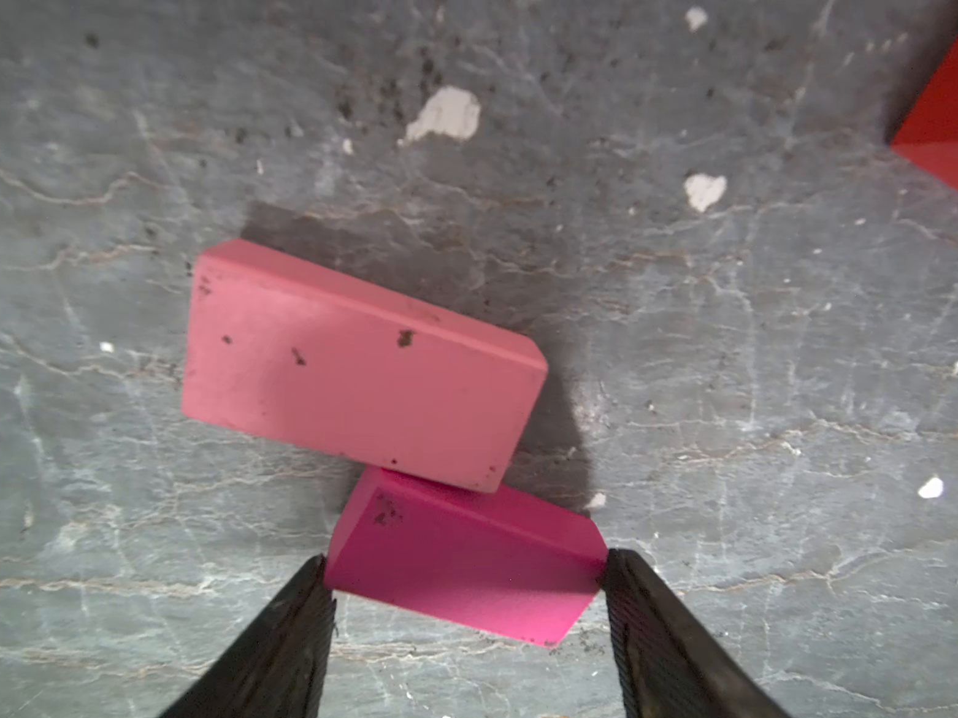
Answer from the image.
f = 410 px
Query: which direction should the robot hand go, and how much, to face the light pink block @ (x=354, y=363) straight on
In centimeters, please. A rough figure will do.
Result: left by 2 / up by 5
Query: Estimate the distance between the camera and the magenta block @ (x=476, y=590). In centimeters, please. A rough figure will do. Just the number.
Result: 9
